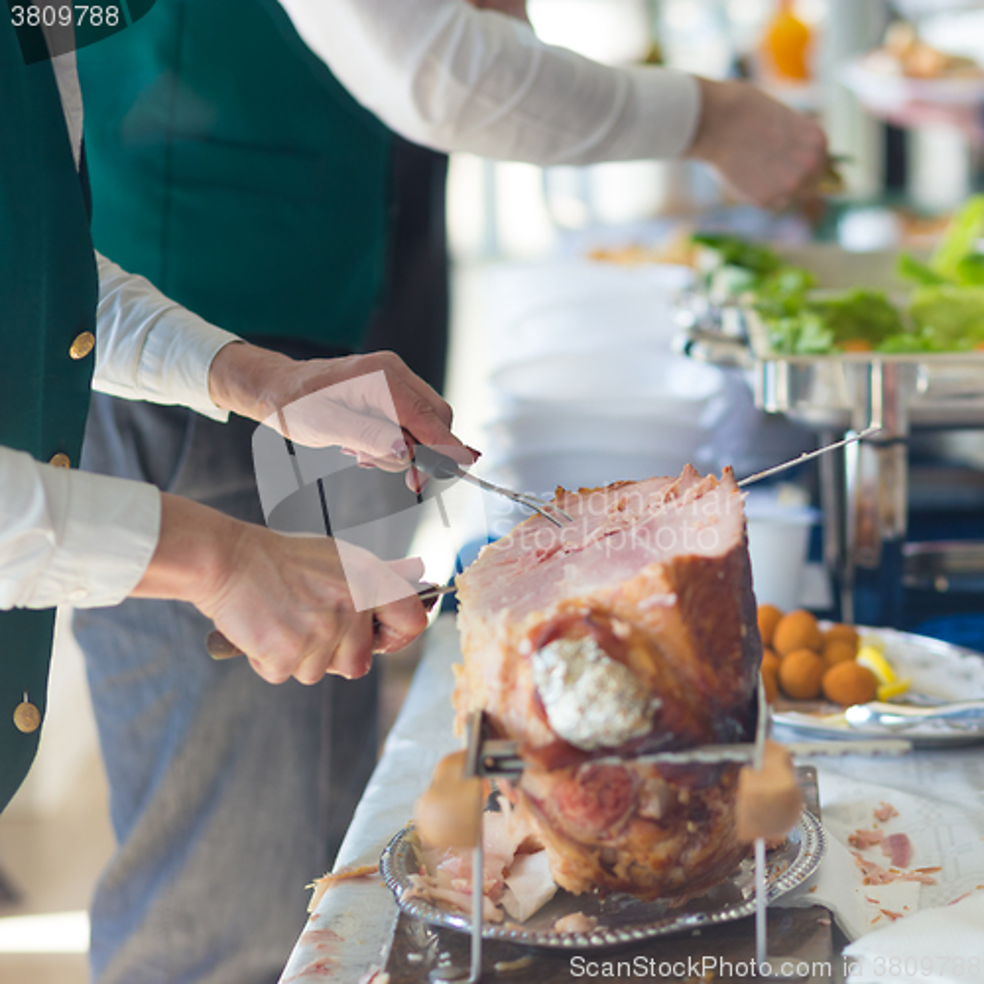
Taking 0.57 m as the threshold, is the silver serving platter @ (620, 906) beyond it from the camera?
Yes.

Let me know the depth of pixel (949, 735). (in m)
1.135 m.

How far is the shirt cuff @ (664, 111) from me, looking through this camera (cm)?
158.4 cm.

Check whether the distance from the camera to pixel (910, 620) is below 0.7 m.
No.

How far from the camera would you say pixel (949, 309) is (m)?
1.729 m.

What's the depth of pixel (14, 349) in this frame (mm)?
1081 mm.

